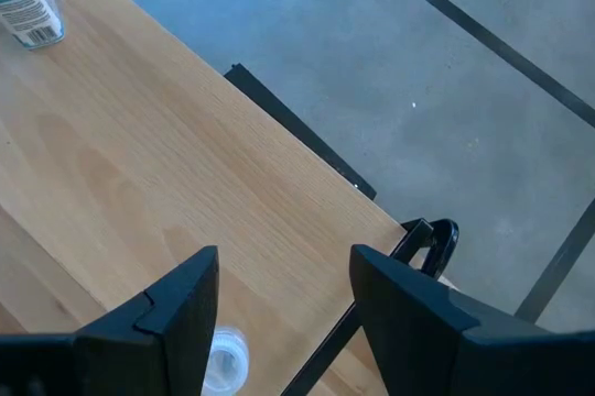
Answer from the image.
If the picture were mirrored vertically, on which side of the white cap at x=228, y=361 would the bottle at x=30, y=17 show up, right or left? Left
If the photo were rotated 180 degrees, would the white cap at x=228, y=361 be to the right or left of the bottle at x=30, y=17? Left
